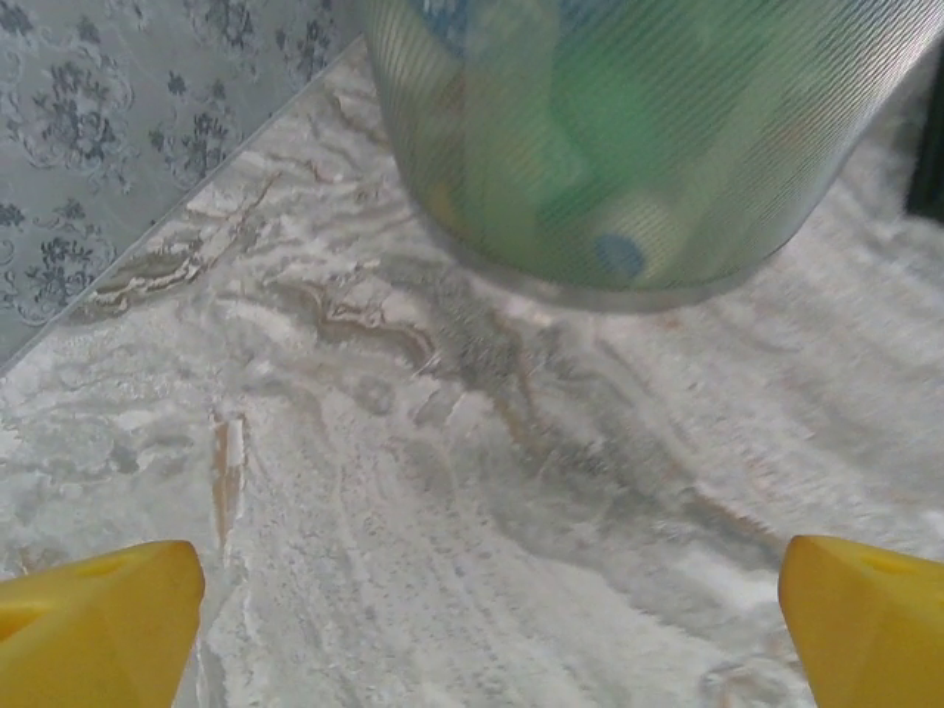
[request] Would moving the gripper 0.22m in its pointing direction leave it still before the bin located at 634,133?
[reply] no
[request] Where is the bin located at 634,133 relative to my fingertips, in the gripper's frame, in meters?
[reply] right 0.045m; up 0.057m; forward 0.119m
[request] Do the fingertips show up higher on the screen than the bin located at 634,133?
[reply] no
